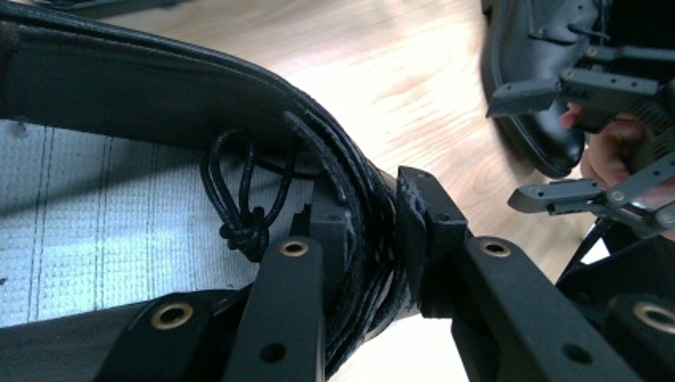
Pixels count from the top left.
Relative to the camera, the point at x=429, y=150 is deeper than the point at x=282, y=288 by 24 cm.
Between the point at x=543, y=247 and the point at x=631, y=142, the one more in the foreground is the point at x=631, y=142.
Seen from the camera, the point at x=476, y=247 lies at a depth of 8 cm.
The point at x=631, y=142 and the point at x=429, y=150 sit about 14 cm from each other.
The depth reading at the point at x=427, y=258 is 8 cm.
